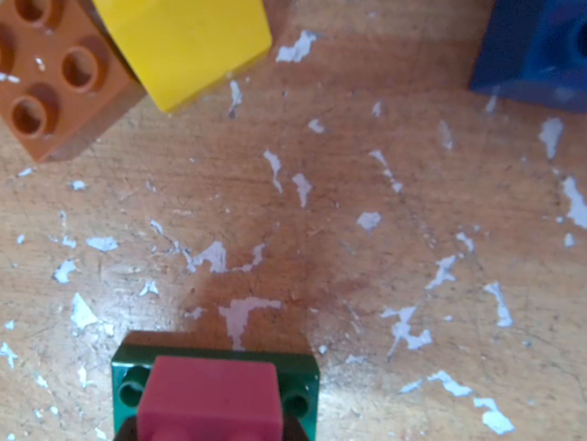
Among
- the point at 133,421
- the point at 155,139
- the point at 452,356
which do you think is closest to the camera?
the point at 133,421

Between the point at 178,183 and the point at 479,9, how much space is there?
0.091 m

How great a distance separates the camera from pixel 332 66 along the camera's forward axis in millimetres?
106

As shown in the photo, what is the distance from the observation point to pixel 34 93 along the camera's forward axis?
0.076 meters

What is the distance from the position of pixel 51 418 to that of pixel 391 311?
4.76 inches

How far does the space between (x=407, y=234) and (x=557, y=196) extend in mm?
41

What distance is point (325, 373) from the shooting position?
0.122 metres

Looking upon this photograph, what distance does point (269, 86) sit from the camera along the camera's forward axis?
0.341ft

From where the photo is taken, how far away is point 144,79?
0.263 ft

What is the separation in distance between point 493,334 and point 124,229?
0.387 ft

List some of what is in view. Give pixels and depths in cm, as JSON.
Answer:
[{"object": "dark green flat brick", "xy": [129, 382], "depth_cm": 9.8}, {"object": "pink lego brick", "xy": [210, 418], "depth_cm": 6.9}]

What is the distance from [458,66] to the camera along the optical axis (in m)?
0.111

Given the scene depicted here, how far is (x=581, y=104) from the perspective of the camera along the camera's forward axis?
0.109 m

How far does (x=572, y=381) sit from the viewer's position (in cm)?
13.4

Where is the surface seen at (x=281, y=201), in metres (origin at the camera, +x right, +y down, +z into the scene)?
(-0.005, -0.005, 0.110)

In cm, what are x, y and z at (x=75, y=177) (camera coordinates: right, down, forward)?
(-6.6, -1.3, 9.9)

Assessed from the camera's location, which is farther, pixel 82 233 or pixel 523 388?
pixel 523 388

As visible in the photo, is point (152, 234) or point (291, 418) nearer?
point (291, 418)
